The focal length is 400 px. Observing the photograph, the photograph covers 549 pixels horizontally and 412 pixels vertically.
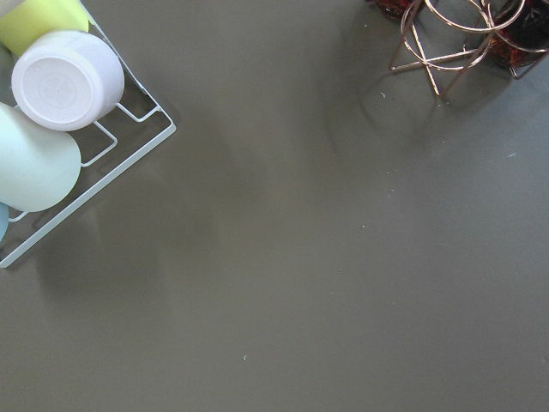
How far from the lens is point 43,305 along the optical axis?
391 mm

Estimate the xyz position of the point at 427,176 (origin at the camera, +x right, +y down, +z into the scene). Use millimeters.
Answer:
(158, -33, 413)

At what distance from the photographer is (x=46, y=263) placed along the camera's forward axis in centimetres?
39.9

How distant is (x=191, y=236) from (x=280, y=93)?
181mm

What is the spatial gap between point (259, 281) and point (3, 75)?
11.62 inches

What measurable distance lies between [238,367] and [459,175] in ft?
0.962

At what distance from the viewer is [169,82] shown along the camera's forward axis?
438mm

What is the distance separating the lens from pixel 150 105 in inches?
17.02

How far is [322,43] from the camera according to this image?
44.6cm

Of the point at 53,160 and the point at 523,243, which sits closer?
the point at 53,160

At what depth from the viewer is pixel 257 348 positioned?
14.95 inches

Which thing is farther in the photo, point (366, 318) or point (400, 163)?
point (400, 163)

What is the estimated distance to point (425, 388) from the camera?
370 millimetres

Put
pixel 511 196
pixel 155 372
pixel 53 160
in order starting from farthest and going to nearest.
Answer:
1. pixel 511 196
2. pixel 155 372
3. pixel 53 160

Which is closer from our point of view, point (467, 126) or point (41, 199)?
point (41, 199)

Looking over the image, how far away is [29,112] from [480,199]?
1.325ft

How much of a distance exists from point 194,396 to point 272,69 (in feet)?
1.125

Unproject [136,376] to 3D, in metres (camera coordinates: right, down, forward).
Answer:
(-0.130, 0.159, 0.376)

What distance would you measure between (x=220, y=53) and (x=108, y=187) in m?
0.190

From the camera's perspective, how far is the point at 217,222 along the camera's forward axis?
40.6cm

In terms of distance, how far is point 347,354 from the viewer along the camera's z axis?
37.7 cm

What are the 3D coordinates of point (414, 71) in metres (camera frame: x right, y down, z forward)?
(0.153, -0.150, 0.437)

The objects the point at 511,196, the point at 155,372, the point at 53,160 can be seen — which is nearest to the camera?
the point at 53,160
